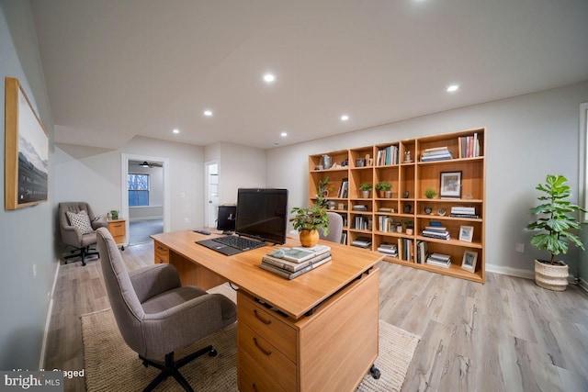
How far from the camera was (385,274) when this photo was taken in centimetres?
305

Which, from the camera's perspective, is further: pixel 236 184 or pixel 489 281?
pixel 236 184

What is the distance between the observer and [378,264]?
3445mm

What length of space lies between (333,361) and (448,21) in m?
2.41

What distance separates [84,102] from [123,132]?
119cm

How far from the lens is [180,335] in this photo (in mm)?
1108

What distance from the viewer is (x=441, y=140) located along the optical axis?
3.29 m

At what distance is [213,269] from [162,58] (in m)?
1.62

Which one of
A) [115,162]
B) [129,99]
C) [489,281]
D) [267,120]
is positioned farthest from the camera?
[115,162]

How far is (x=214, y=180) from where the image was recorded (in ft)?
18.9

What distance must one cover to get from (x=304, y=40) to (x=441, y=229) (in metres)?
3.12

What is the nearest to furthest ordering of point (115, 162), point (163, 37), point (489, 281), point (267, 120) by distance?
point (163, 37)
point (489, 281)
point (267, 120)
point (115, 162)

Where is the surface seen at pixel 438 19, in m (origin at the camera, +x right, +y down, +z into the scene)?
(1.08, -1.32, 1.56)

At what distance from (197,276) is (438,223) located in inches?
137

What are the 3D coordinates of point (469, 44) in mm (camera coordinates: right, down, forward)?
(1537, -1324, 1817)

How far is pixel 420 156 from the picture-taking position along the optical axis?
346 cm

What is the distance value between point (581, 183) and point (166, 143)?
23.3 feet

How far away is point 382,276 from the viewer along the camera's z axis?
9.83 feet

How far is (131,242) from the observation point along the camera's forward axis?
496 centimetres

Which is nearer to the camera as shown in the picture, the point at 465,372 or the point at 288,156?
the point at 465,372

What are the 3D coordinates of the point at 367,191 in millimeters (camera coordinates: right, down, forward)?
(1383, -86, 3891)

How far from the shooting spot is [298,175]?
5348 millimetres
